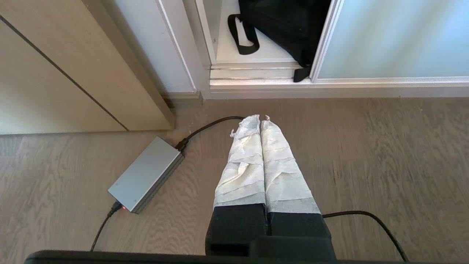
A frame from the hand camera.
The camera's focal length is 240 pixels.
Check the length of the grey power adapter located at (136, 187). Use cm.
21.8 centimeters
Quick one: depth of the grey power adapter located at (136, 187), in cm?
70.2 centimeters
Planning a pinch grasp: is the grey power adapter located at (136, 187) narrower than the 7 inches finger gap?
Yes
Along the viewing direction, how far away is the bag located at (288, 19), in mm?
775 millimeters
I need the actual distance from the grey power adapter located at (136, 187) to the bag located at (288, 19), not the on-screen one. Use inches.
28.1 inches
